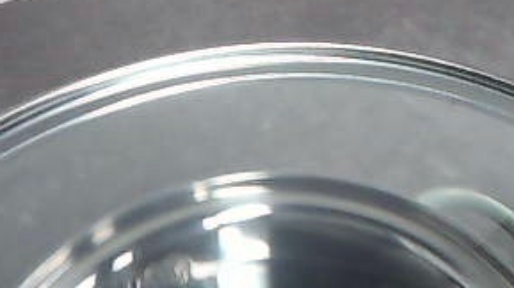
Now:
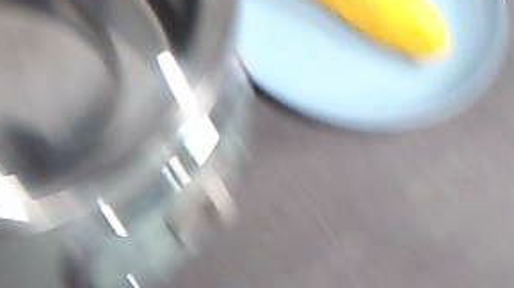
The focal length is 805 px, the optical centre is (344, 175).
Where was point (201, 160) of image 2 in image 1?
out of view
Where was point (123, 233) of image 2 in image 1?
out of view
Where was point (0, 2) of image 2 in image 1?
out of view
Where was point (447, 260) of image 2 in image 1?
out of view
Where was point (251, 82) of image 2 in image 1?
out of view
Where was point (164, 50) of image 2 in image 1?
out of view
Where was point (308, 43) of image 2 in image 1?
out of view
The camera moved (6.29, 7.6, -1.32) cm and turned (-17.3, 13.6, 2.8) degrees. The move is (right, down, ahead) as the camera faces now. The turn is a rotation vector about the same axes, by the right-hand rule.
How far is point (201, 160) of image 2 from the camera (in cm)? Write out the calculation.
In image 1: out of view, so can't triangulate
Depth by eye: about 33.6 cm
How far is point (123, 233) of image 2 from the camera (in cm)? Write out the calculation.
In image 1: out of view, so can't triangulate
Depth by eye: about 32.1 cm
